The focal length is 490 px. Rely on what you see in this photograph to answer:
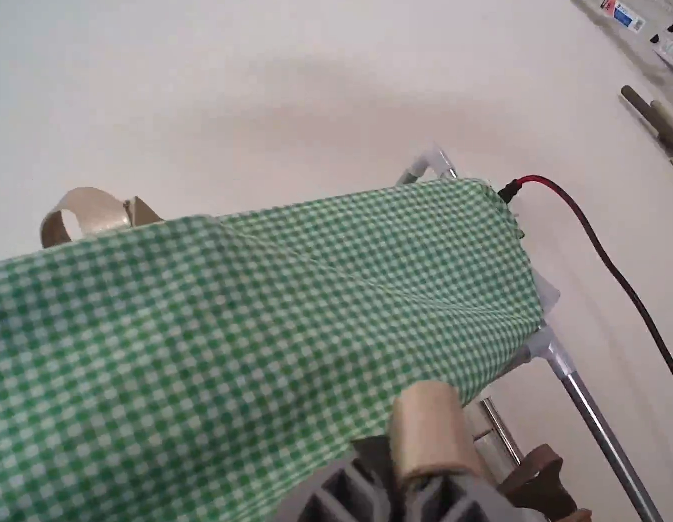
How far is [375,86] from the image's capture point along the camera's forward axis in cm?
96.6

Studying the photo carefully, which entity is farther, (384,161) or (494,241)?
(384,161)

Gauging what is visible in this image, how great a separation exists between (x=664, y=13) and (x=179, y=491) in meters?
2.052

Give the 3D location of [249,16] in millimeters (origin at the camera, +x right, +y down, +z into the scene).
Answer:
(-170, -469, 952)

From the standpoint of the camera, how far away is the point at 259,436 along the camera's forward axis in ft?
0.532

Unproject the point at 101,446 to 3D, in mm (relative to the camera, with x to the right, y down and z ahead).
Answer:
(-72, 55, 143)

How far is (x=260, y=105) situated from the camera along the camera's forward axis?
2.680ft

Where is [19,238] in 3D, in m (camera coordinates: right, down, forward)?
(-0.365, -0.031, 0.557)

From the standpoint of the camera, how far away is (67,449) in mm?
138

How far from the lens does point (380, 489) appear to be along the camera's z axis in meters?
0.091

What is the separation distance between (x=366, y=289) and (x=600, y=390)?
2.221 ft

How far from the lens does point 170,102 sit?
2.474 feet

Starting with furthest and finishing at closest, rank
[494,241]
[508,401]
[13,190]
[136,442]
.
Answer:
[508,401] → [13,190] → [494,241] → [136,442]

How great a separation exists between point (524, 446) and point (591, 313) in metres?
0.339

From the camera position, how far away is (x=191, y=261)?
194 mm

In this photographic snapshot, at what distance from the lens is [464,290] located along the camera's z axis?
28.1 centimetres

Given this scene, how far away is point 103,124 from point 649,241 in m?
1.114

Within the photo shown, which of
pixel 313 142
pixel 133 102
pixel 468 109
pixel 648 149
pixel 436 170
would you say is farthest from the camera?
pixel 648 149

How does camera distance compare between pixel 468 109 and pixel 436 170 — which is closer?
pixel 436 170

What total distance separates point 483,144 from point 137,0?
0.701 meters

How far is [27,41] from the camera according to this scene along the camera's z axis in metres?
0.731

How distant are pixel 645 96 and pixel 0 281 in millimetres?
1923

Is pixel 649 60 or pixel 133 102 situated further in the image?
pixel 649 60
